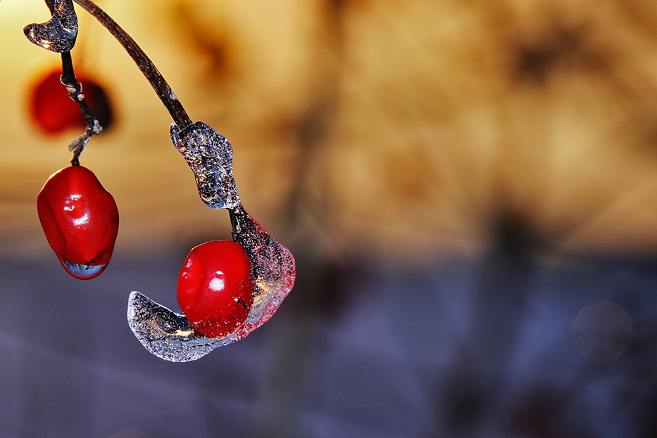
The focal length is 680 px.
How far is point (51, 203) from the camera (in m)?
0.059
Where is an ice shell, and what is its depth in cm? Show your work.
Location: (265, 303)
Edges: (146, 348), (289, 251)
Apparent span = √((289 − 146)² + (348 − 251)²) = 173 px
Real span ≈ 1.5 cm
Distance = focal length × real span / apparent span = 680 × 1.5 / 173 = 5.9 cm
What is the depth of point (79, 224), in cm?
5.8
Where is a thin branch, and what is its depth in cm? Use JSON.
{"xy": [83, 108], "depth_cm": 5.7}
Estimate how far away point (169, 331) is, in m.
0.058
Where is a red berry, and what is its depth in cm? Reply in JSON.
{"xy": [79, 220], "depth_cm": 5.8}
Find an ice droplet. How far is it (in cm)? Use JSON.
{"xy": [83, 270], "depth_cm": 5.9}
